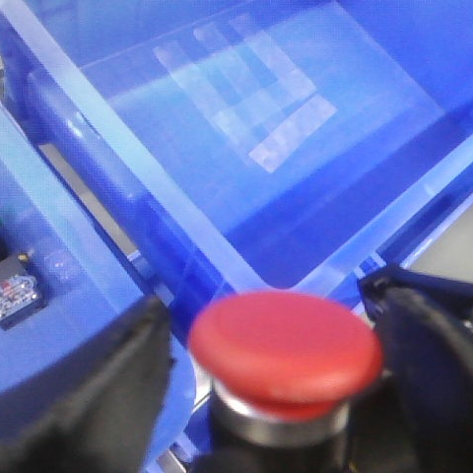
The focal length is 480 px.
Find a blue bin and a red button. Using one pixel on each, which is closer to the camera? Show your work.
Blue bin: pixel (282, 145), depth ~ 51.7 cm
Red button: pixel (293, 354), depth ~ 8.8 cm
Compare the depths: 8.8 < 51.7
Closer: red button
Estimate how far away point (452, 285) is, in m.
0.17
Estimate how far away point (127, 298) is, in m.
0.23
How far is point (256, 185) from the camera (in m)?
0.48
